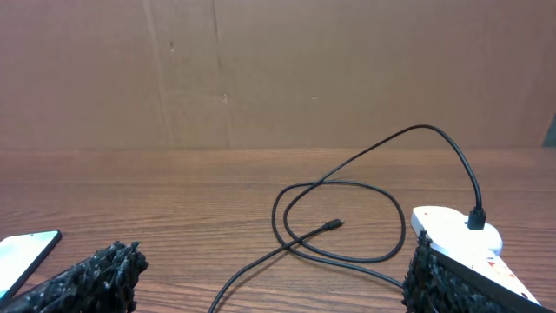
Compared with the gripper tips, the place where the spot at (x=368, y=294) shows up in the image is lower.
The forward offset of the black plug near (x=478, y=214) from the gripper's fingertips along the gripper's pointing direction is 16.0 centimetres.
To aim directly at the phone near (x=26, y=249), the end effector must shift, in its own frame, down.
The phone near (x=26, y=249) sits 43.5 centimetres from the gripper's fingertips.
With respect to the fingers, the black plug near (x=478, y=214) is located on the right.
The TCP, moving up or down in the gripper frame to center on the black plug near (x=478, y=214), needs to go 9.9 centimetres down.
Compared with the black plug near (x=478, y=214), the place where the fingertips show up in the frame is lower.
